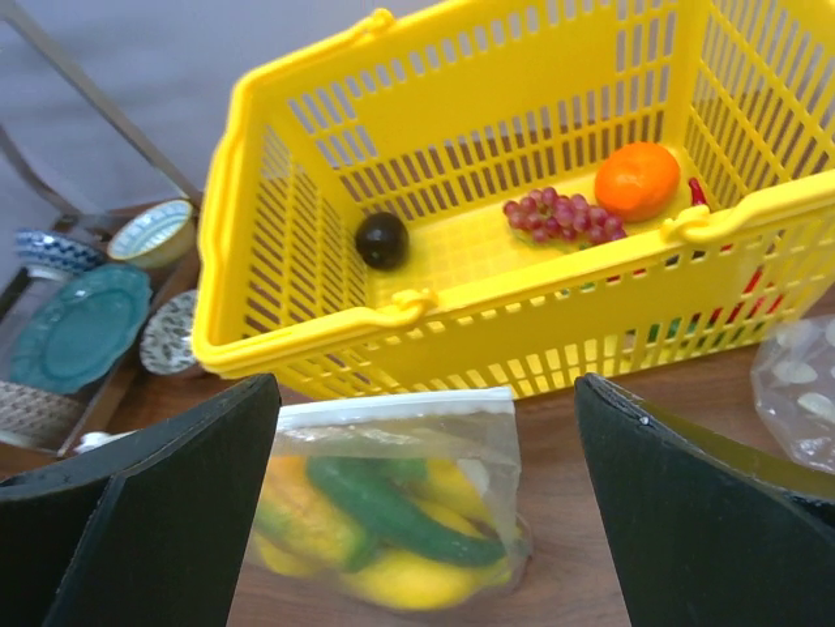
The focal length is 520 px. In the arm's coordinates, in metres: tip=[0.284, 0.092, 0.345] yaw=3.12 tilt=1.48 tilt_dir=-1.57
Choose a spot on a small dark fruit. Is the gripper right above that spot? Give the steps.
Small dark fruit: pixel (381, 241)
Spot straight below the gripper: (557, 563)
Error right in the image ≈ -0.138 m
Error up in the image ≈ 0.326 m
Image right, in the arm's axes = (cos(yaw), sin(yaw)) = (cos(3.12), sin(3.12)) = (-1.000, 0.022)
Image up, in the arm's axes = (-sin(yaw), cos(yaw)) = (-0.022, -1.000)
Move = error right × image right + error up × image up = -0.138 × (-1.000, 0.022) + 0.326 × (-0.022, -1.000) = (0.131, -0.329) m
New position = tip + move = (0.284, 0.092) + (0.131, -0.329) = (0.415, -0.237) m
Length of the move = √(0.131² + (-0.329)²) = 0.354 m
Lined up (within 0.02 m)? 0.354 ≥ 0.02, so no
